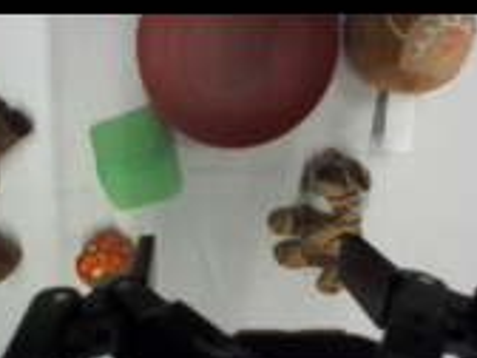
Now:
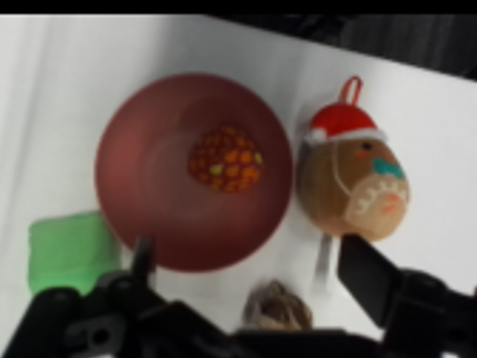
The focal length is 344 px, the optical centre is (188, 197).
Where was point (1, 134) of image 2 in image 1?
[43, 46]
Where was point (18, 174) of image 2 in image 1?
[67, 83]
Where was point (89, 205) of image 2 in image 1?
[139, 101]
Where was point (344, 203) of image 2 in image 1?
[399, 49]
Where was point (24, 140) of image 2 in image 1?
[65, 47]
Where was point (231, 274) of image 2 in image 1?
[283, 149]
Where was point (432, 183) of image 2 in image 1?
out of view
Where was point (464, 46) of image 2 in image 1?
out of view
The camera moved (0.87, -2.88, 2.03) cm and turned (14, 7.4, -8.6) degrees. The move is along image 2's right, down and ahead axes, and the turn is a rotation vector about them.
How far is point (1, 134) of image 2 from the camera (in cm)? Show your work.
In image 1: (43, 46)
Lens distortion: small
Without the rotation = (43, 46) rotated by (-14, -7.4, 8.6) degrees = (20, 110)
Parallax in y = 110 − 134 = -24 px
Pixels from centre = 110 − 197 = -87 px
Depth = (focal length × move down − pixels from centre × move ahead) ÷ parallax = (344 × (-2.88) − (-87) × 2.03) ÷ (-24) = (-990.72 − (-176.61)) ÷ (-24) = -814.11 ÷ (-24) = 33.9 cm
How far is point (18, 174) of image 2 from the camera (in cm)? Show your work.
In image 1: (67, 83)
Lens distortion: small
Without the rotation = (67, 83) rotated by (-14, -7.4, 8.6) degrees = (35, 148)
Parallax in y = 148 − 174 = -26 px
Pixels from centre = 148 − 197 = -49 px
Depth = (focal length × move down − pixels from centre × move ahead) ÷ parallax = (344 × (-2.88) − (-49) × 2.03) ÷ (-26) = (-990.72 − (-99.47)) ÷ (-26) = -891.25 ÷ (-26) = 34.3 cm
